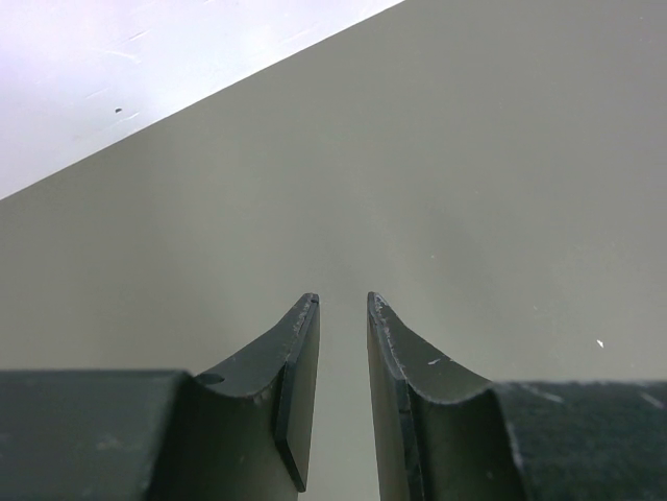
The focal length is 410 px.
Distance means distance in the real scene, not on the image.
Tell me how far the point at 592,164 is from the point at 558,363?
0.621 feet

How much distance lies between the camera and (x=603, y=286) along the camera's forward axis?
353 millimetres

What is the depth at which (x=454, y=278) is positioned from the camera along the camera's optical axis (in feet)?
1.207

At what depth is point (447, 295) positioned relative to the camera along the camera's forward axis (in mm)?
365

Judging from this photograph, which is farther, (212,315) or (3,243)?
(3,243)

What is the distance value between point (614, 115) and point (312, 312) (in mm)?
411

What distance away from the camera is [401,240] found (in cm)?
38.1

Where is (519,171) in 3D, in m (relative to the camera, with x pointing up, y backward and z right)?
(0.076, -0.386, 0.172)

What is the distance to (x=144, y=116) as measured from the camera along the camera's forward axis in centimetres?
42.9

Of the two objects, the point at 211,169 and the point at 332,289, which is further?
the point at 211,169

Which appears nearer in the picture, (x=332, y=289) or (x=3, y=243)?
(x=332, y=289)

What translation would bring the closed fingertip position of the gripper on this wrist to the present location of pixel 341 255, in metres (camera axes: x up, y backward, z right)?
(0.015, -0.235, 0.001)

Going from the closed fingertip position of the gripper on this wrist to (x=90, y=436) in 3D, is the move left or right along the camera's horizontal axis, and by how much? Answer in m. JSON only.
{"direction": "left", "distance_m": 0.020}

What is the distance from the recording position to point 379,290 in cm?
37.2

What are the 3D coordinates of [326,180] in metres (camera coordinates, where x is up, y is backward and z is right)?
(0.070, -0.404, -0.012)

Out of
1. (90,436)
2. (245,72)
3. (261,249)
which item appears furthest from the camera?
(245,72)

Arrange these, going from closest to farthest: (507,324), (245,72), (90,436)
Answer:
(90,436) → (507,324) → (245,72)

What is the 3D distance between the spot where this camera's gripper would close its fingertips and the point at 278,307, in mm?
238

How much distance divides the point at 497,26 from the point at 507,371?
352 mm

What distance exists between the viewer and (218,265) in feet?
1.293

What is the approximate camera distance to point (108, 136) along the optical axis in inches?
16.96

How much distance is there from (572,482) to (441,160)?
39.2 cm

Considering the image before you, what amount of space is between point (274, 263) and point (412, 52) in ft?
0.873

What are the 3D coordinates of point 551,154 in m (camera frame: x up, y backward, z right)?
(0.092, -0.387, 0.204)

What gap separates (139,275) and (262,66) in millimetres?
256

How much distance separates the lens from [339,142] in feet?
1.355

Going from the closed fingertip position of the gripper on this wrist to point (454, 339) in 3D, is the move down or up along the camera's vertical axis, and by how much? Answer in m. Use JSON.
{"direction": "down", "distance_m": 0.058}
